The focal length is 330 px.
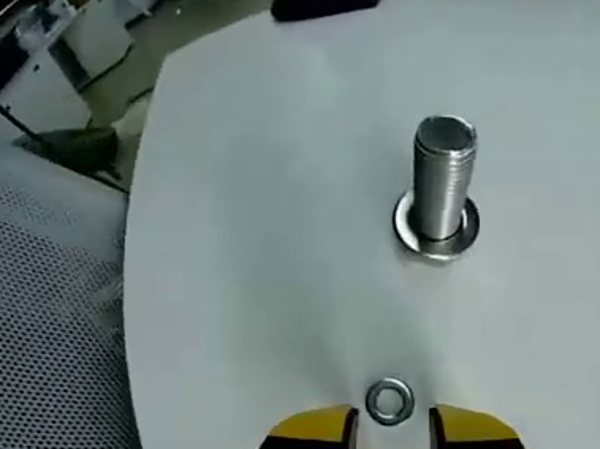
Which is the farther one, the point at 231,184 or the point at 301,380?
the point at 231,184

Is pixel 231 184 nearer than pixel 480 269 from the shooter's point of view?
No

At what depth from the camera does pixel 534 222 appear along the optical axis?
0.13 meters

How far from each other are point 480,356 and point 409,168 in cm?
9.9

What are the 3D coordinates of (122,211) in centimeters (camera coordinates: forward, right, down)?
(22.0, -13.1, -1.3)

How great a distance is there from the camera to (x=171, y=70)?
315 mm

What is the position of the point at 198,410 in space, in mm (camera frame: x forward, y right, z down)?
(135, -52, 83)

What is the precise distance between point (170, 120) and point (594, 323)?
312mm

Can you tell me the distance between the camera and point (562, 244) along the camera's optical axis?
12.1cm

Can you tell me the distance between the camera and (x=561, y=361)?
9.7 centimetres

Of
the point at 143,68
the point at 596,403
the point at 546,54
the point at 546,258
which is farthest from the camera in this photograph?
the point at 143,68

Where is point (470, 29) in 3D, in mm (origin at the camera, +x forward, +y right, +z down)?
(223, 132, -173)

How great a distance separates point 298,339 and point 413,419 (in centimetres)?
5.9

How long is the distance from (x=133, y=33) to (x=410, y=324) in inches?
164.80

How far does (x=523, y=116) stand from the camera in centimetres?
16.3

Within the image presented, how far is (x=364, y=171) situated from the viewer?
0.17 metres

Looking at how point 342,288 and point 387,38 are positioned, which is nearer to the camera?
point 342,288

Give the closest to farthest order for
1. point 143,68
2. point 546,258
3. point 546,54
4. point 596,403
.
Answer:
point 596,403
point 546,258
point 546,54
point 143,68

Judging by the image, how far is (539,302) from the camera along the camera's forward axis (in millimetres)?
112

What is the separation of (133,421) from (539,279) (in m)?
0.22

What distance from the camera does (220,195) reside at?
0.633ft

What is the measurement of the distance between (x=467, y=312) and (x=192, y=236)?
14.8 centimetres

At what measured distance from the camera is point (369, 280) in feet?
0.46
